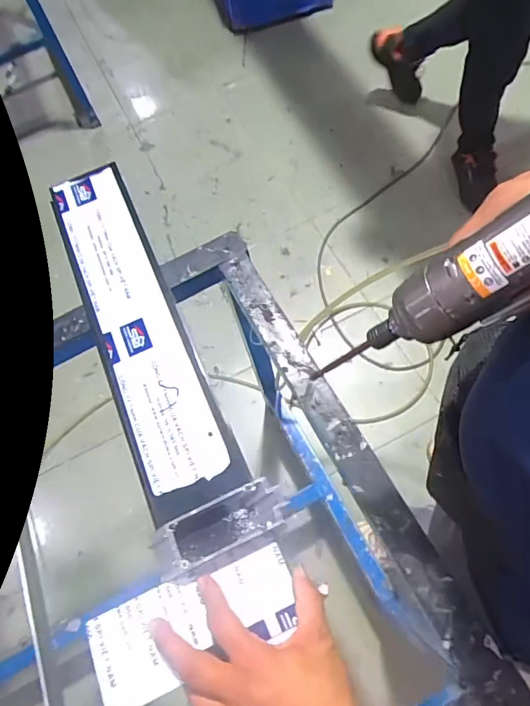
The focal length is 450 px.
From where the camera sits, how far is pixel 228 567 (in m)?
0.424

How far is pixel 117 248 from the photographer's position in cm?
57.8

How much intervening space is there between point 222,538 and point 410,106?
1.883m

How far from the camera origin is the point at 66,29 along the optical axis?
6.122 feet

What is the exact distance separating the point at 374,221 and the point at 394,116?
23.07 inches

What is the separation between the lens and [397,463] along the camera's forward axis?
4.067ft

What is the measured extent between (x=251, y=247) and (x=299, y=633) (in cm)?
136.8

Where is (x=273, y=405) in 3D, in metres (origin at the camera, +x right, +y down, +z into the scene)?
(0.023, 0.133, 1.156)

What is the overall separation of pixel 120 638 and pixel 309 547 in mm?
897

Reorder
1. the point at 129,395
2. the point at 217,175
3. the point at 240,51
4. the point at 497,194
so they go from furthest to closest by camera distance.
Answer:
the point at 240,51 > the point at 217,175 > the point at 129,395 > the point at 497,194

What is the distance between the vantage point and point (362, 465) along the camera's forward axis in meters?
0.498

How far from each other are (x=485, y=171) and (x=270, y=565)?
147.7cm

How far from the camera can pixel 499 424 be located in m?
0.299

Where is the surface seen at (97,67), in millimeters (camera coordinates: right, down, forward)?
(-744, -1270, 2006)

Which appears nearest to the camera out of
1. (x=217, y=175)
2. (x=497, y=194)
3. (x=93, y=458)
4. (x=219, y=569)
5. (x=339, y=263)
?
(x=497, y=194)

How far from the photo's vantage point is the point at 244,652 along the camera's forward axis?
14.14 inches

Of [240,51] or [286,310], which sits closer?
[286,310]

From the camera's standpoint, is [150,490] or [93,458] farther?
[93,458]

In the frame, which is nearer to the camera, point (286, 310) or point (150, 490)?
point (150, 490)

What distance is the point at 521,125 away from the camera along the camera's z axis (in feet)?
5.413

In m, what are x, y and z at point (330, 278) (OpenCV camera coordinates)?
(0.221, -0.252, 1.518)

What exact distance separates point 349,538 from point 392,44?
1.627 m

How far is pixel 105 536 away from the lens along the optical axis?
4.295 feet
